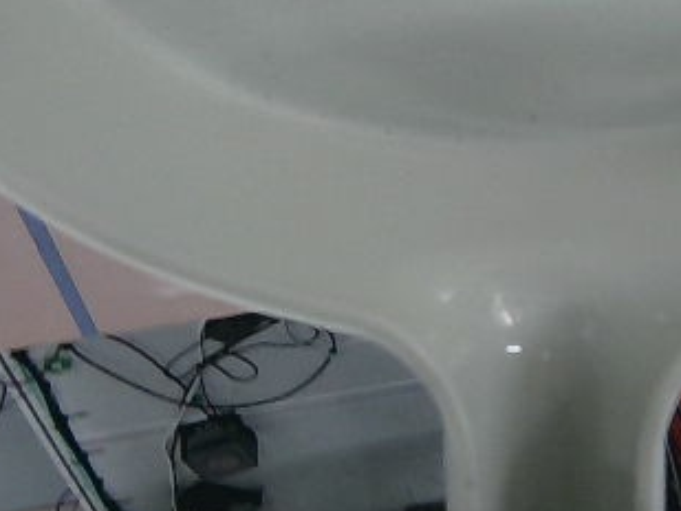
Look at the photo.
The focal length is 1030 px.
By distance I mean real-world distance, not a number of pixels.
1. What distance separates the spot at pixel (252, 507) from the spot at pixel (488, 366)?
84.6 inches.
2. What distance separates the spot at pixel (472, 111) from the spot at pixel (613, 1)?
1.3 inches.
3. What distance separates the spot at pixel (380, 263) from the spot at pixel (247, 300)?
0.9 inches.
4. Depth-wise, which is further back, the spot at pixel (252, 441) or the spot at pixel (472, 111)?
The spot at pixel (252, 441).
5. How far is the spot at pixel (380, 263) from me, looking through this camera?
6.2 inches.
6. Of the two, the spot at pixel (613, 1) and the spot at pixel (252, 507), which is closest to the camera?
The spot at pixel (613, 1).
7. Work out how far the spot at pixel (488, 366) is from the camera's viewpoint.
5.5 inches.
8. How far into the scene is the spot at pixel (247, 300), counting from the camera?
5.7 inches.
